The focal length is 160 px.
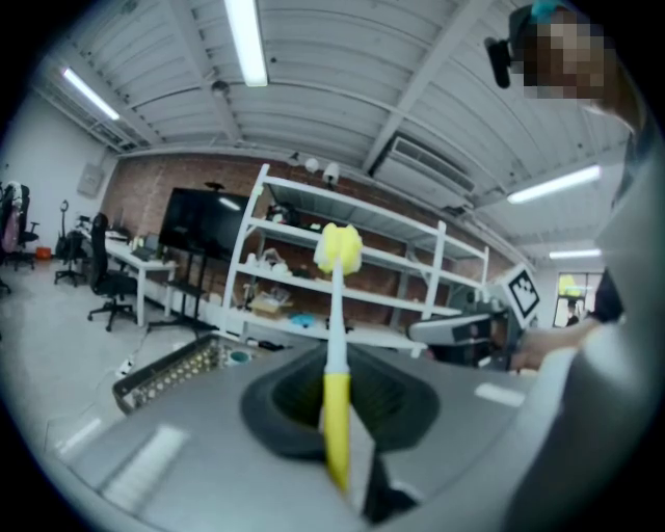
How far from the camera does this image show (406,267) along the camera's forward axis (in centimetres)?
176.1

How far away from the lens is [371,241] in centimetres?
206.8

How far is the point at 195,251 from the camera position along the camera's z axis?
1326mm

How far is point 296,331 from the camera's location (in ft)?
4.194

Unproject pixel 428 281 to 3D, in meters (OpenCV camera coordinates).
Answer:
(1.073, 0.171, 1.606)

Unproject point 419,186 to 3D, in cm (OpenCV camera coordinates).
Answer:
(116.5, -108.5, 184.0)

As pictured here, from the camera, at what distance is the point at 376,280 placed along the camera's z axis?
2.071 metres

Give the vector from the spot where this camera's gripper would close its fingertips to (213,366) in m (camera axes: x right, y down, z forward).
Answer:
(-0.519, 0.375, 0.390)

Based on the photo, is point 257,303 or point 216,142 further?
point 216,142

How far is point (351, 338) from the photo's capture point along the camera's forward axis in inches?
52.74

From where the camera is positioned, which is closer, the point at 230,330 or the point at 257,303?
the point at 257,303

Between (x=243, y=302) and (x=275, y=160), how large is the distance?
6.394 ft

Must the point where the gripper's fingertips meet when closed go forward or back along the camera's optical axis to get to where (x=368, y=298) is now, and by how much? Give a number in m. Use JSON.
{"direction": "forward", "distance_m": 1.285}

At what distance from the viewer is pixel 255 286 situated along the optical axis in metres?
1.320

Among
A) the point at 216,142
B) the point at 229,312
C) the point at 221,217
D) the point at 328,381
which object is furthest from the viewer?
the point at 216,142

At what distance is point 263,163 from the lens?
1889 millimetres

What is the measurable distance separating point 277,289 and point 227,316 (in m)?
0.570

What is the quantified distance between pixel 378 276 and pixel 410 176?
139.0 centimetres

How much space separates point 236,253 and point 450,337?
1.461 metres

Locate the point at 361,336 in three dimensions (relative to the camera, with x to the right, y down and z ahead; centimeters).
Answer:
(26.8, 68.7, 144.0)

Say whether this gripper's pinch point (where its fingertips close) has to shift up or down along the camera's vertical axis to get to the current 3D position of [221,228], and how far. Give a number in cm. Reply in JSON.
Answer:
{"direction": "up", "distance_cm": 44.2}

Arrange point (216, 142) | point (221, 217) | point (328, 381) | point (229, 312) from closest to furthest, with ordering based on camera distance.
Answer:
point (328, 381) < point (229, 312) < point (221, 217) < point (216, 142)

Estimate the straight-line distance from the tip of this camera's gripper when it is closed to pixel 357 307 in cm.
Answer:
201.8

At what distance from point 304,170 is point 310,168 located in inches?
27.04

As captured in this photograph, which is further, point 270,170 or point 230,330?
point 270,170

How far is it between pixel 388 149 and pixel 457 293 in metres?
2.303

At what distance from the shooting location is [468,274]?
2.313m
